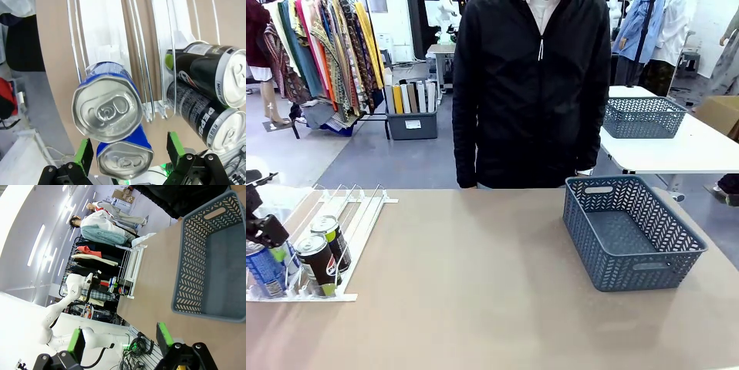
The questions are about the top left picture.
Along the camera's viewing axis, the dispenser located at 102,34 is 20.1 centimeters out.
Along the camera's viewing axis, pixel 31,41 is 62.0 centimeters out.
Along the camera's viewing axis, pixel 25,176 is 90.1 centimeters out.
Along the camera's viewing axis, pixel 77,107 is 9.3 centimeters out.
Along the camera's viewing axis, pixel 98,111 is 9.3 centimeters out.
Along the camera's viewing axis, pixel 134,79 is 23.2 centimeters out.
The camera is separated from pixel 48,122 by 121.9 centimeters.
